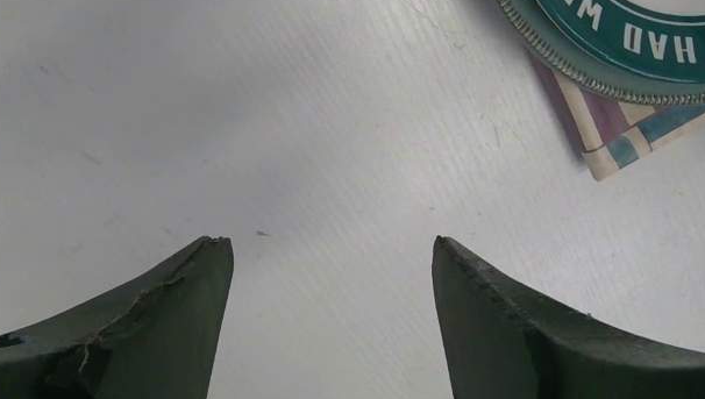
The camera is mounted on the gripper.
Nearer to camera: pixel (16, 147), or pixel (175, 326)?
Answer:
Pixel (175, 326)
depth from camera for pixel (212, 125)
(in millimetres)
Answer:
237 mm
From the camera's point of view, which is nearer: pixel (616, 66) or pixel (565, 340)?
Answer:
Pixel (565, 340)
